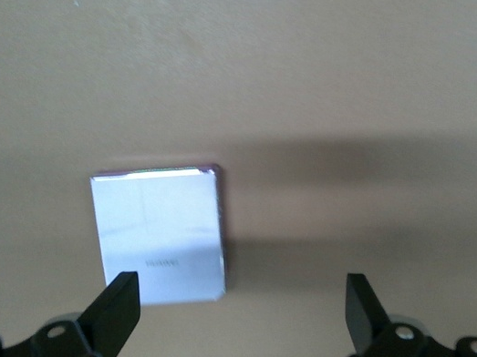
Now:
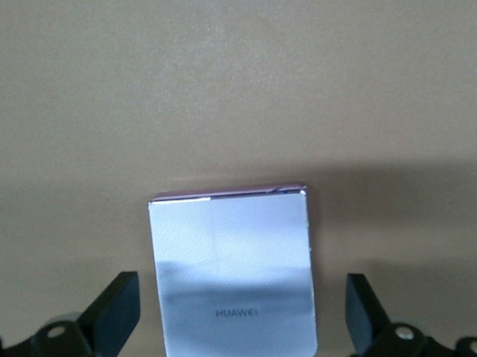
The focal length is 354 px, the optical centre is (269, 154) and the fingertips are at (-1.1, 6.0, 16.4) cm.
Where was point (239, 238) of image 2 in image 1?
[163, 207]
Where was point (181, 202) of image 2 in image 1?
[117, 179]
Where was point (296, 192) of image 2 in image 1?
[208, 173]
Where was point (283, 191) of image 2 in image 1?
[198, 172]
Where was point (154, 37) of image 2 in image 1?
[94, 43]
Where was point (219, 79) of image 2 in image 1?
[148, 80]
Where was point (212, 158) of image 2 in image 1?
[144, 143]
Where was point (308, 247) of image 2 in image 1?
[217, 213]
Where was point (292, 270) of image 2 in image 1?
[204, 230]
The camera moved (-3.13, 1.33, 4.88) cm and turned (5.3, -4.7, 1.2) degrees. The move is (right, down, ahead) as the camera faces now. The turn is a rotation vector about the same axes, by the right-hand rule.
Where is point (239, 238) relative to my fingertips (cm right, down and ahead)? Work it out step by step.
In image 1: (163, 207)
Lens distortion: small
With the camera's turn undone = (163, 207) rotated by (-5.3, 4.7, -1.2) degrees = (194, 242)
Disparity in x = 194 - 239 = -45 px
Pixels from centre = 194 - 269 = -75 px
Depth = (focal length · move right - pixels from centre · move ahead) / disparity = (354 · (-3.13) - (-75) · 4.88) / (-45) = (-1108.02 - (-366)) / (-45) = -742.02 / (-45) = 16.5 cm
Right of the camera = (x - centre x) · depth / focal length = (239 - 269) · 16.5 / 354 = -1.4 cm
Down from the camera = (y - centre y) · depth / focal length = (238 - 154) · 16.5 / 354 = 3.9 cm
From the fingertips = (right, down, depth) - fingertips = (-1.4, 3.9, 16.5) - (-1.1, 6.0, 16.4) = (-0.3, -2.1, 0.1) cm
If I closed now, would that point be between the fingertips? no
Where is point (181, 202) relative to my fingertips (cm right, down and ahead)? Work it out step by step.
In image 1: (117, 179)
Lens distortion: small
With the camera's turn undone = (117, 179) rotated by (-5.3, 4.7, -1.2) degrees = (150, 214)
Disparity in x = 150 - 181 = -31 px
Pixels from centre = 150 - 269 = -119 px
Depth = (focal length · move right - pixels from centre · move ahead) / disparity = (354 · (-3.13) - (-119) · 4.88) / (-31) = (-1108.02 - (-580.72)) / (-31) = -527.3 / (-31) = 17.0 cm
Right of the camera = (x - centre x) · depth / focal length = (181 - 269) · 17.0 / 354 = -4.2 cm
Down from the camera = (y - centre y) · depth / focal length = (202 - 154) · 17.0 / 354 = 2.3 cm
From the fingertips = (right, down, depth) - fingertips = (-4.2, 2.3, 17.0) - (-1.1, 6.0, 16.4) = (-3.1, -3.7, 0.6) cm
If I closed now, would that point be between the fingertips? no
